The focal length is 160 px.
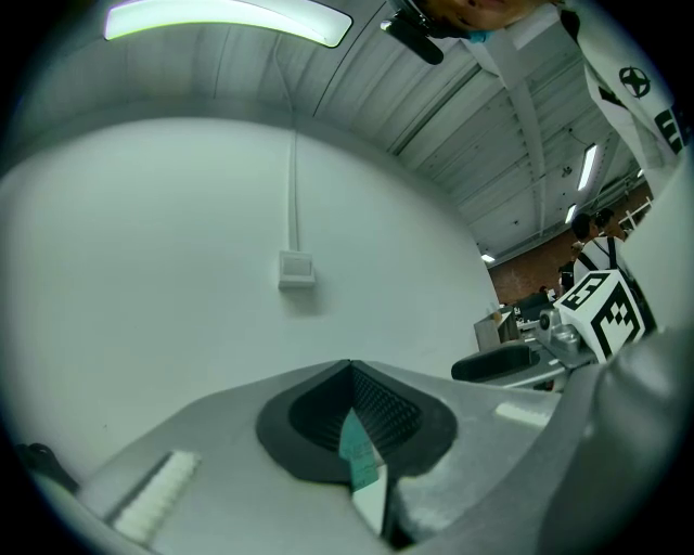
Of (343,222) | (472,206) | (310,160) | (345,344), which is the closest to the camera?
(345,344)

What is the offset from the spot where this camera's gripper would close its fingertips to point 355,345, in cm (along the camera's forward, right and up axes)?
(31.7, 0.7, -13.1)

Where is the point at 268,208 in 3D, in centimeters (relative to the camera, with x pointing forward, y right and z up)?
(44.7, -24.7, 21.1)

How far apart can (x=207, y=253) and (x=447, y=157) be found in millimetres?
2116

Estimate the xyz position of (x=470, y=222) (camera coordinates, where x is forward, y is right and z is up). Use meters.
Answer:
(2.398, 2.101, 0.964)

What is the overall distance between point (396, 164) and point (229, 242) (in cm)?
141.7

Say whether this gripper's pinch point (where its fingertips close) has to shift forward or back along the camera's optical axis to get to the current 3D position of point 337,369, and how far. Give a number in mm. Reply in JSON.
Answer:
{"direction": "back", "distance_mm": 18}

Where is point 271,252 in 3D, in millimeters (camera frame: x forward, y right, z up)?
(405, -205, 68)

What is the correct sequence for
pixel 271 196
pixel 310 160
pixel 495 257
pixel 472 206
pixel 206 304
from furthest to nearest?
1. pixel 495 257
2. pixel 472 206
3. pixel 310 160
4. pixel 271 196
5. pixel 206 304

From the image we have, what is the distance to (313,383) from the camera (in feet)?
0.239

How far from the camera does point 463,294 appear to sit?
92.4 centimetres

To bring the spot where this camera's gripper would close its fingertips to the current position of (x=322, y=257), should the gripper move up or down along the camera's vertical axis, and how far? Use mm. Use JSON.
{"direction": "up", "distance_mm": 114}

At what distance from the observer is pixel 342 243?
541 mm

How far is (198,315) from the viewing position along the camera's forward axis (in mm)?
268

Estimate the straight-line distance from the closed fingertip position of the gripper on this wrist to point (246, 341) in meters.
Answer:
0.308

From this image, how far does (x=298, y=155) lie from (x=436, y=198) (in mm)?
1376

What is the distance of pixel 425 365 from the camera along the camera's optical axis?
20.84 inches

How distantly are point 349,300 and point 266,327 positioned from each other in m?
0.236

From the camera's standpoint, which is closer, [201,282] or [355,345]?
[201,282]

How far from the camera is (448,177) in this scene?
1606mm

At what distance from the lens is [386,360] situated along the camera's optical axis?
45.7 centimetres

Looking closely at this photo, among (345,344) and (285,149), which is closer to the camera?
(345,344)

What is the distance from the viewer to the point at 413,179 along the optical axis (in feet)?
4.219

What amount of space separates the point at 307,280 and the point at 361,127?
4.500 feet

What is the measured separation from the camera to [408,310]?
0.586 m

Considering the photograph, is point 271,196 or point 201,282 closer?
point 201,282

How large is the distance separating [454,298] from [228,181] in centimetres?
115.0
